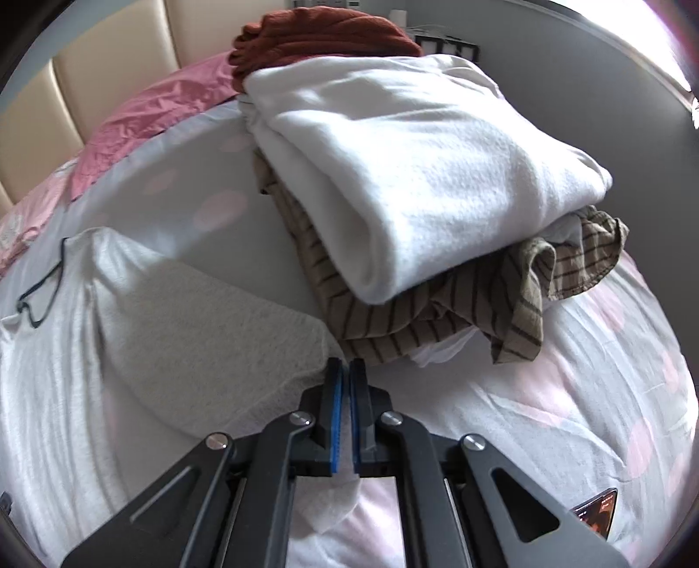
[INFO] the point at (198,168) camera depth: 33.5 centimetres
[INFO] further back: the point at (343,133) or the point at (282,254): the point at (282,254)
[INFO] the point at (130,375) distance from lens: 18.0 centimetres
[INFO] the point at (226,251) z distance from camera: 24.5 centimetres
[INFO] viewer distance to the point at (541,383): 16.5 centimetres
[INFO] the point at (323,255) distance from viewpoint: 15.0 centimetres
